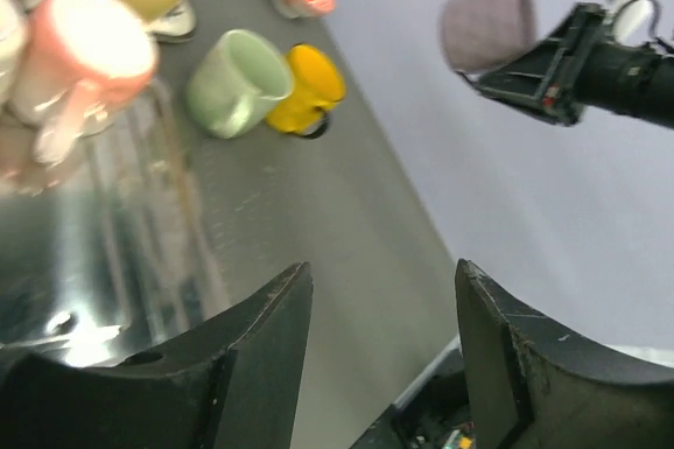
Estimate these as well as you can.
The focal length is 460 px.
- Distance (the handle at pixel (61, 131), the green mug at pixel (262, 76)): 23.4 centimetres
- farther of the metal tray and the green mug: the green mug
